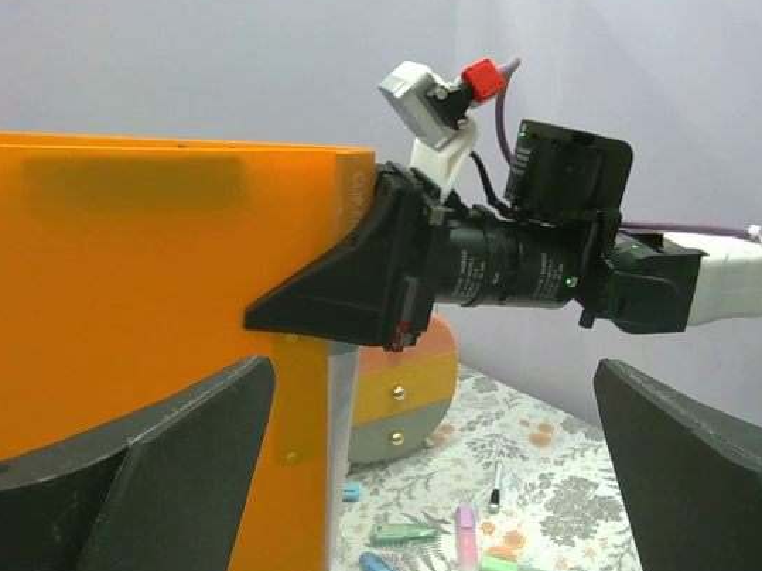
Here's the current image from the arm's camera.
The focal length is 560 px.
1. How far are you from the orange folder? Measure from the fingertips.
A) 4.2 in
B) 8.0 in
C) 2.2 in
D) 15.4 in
B
